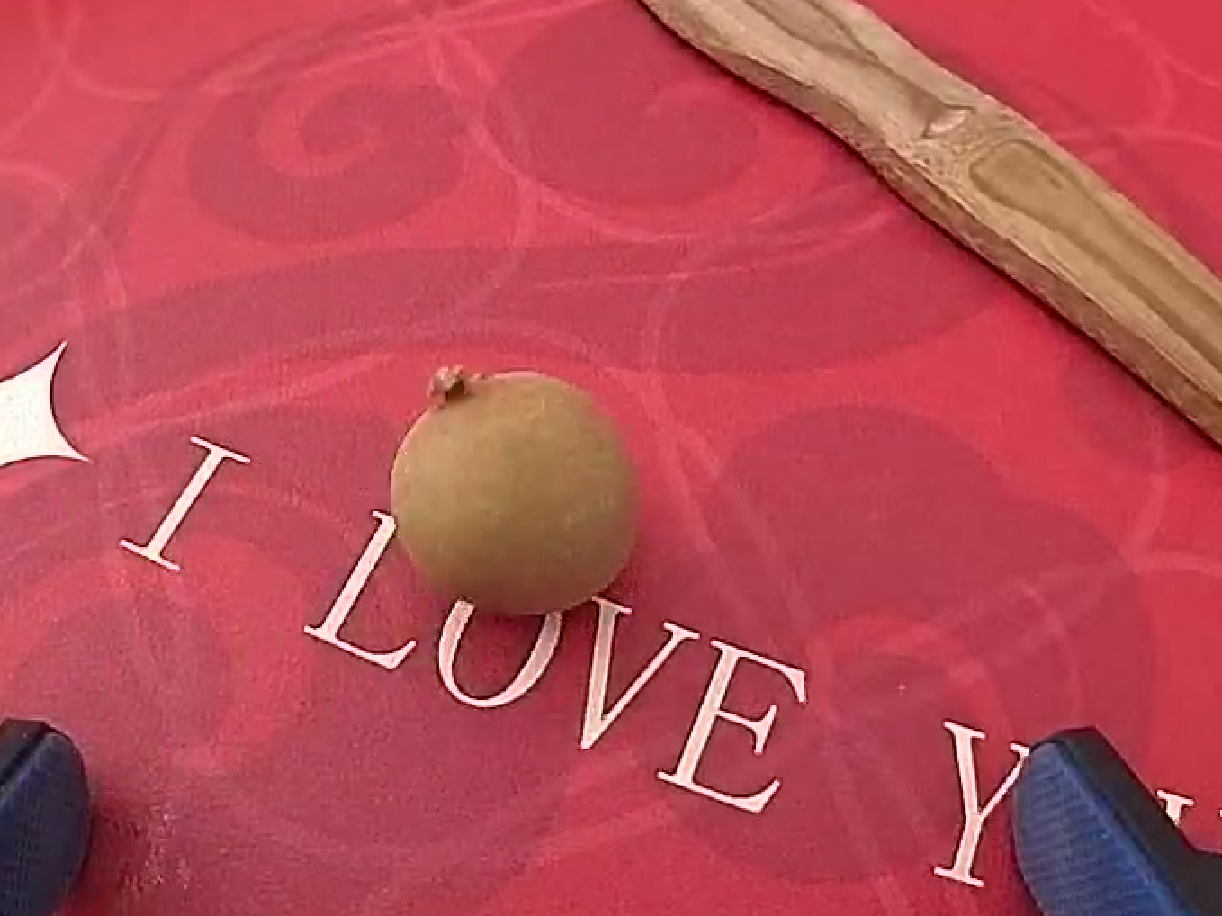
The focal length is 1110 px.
Question: Would pulling the brown-green kiwi near (510, 472) toward the long wooden stick near (1149, 310) mean dragging it to the left in the image?
Answer: no

Question: Moving the long wooden stick near (1149, 310) which way, right or left, would make it less off-centre in the picture?
Answer: left

